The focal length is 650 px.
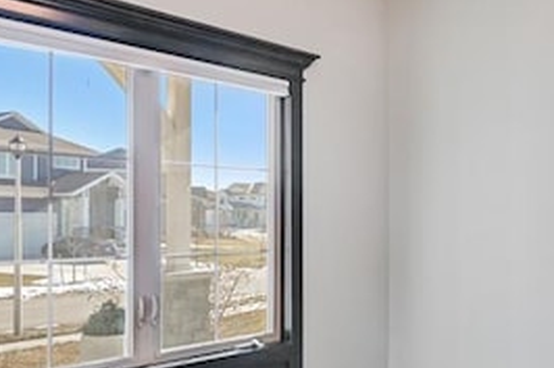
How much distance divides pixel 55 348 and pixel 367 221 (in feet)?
6.25

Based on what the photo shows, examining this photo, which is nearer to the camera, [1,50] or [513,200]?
[1,50]

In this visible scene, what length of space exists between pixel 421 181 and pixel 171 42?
5.47 feet

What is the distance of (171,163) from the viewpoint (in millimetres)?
3318

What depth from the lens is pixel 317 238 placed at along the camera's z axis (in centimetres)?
380

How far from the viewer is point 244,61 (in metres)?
3.52

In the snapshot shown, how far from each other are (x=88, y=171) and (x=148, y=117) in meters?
0.38

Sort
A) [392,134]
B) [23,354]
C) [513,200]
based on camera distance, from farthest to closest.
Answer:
[392,134] > [513,200] > [23,354]

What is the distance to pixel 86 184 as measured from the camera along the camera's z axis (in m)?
3.05

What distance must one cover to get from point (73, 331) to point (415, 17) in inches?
103

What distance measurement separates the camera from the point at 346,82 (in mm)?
3999

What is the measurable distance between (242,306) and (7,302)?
1139 mm

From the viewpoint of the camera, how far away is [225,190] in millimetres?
3512

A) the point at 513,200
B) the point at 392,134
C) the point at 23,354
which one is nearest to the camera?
the point at 23,354

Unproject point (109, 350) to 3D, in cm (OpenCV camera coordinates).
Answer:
(-71, 75, 309)

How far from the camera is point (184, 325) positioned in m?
3.31

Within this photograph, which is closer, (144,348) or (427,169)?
(144,348)

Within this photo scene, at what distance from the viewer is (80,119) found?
305cm

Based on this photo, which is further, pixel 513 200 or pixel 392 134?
pixel 392 134

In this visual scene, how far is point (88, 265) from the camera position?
120 inches

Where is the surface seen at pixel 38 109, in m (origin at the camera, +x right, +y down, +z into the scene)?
(-0.93, -0.30, 2.94)

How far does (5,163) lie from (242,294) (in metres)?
1.30

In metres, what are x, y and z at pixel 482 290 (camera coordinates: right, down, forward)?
(1.18, 0.61, 3.57)
